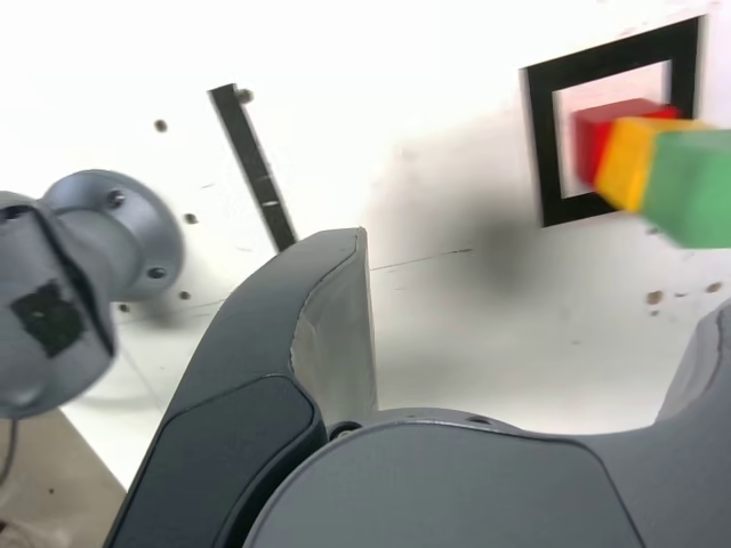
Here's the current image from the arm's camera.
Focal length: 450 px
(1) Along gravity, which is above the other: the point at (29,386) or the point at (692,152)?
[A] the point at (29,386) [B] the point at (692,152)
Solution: A
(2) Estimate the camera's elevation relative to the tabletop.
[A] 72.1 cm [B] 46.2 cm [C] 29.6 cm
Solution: C
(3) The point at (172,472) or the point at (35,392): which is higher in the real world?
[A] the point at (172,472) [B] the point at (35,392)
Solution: A
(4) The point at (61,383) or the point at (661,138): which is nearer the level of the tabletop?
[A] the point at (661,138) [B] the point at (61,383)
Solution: A
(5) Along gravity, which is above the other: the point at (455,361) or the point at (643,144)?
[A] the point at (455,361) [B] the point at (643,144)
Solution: B
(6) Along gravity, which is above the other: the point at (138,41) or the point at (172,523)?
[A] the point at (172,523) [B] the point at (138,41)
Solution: A
